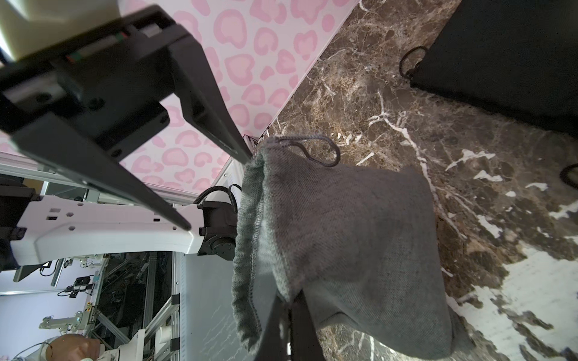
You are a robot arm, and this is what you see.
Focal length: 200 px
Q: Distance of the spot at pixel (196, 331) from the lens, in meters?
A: About 0.567 meters from the camera.
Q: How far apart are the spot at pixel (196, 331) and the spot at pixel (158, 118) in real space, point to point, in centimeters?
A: 64.1 centimeters or so.
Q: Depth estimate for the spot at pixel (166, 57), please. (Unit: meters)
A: About 0.127 meters from the camera.
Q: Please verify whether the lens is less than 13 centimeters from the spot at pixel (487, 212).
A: no
